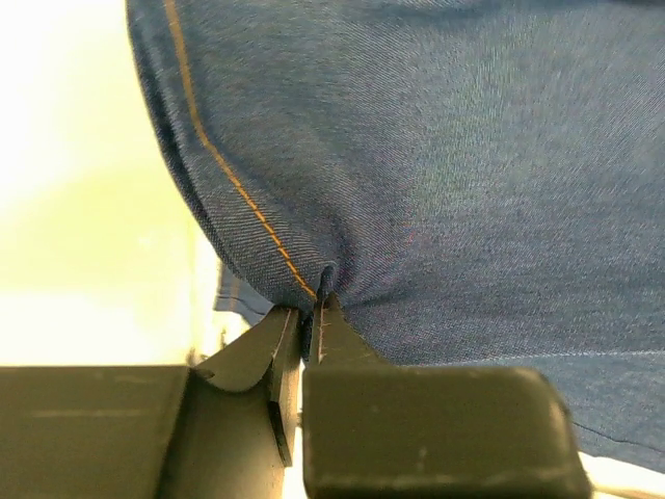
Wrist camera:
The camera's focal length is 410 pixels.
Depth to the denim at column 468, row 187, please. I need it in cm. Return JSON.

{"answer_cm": 17}

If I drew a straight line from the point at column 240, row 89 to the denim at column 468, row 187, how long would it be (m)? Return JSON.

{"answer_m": 0.10}

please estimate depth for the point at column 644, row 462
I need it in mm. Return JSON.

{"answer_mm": 313}

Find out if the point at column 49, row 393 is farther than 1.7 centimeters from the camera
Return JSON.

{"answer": true}

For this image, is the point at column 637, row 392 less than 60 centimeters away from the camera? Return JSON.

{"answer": true}

